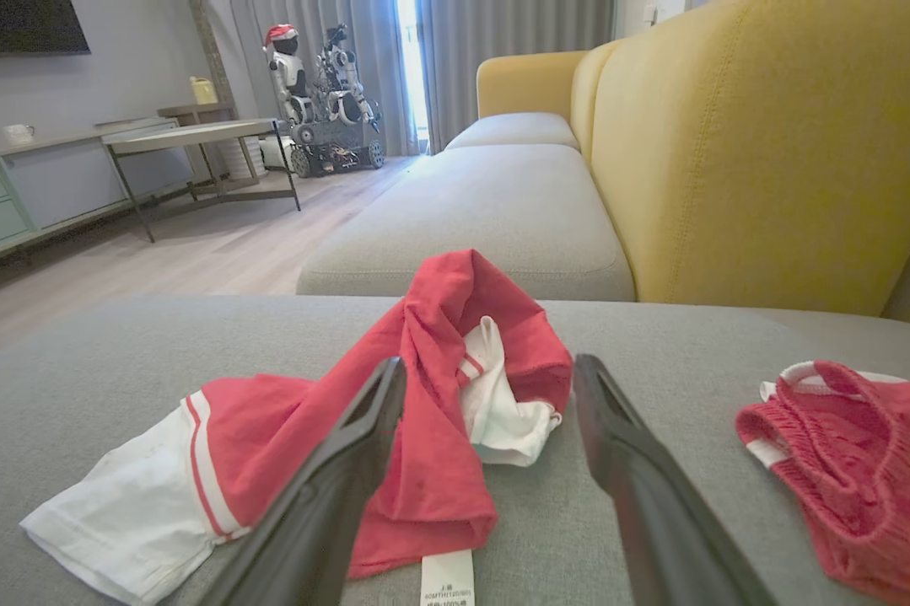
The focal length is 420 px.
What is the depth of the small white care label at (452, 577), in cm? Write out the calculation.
True size: about 2.6 cm
Opposite edges: (422, 577), (473, 577)
Size in pixels = 473 - 422 = 51 px
Distance = focal length * true size / size in pixels = 420 * 2.6 / 51 = 21.4 cm
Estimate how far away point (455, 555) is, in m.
0.21
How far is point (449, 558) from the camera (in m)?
0.21
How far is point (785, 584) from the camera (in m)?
0.19
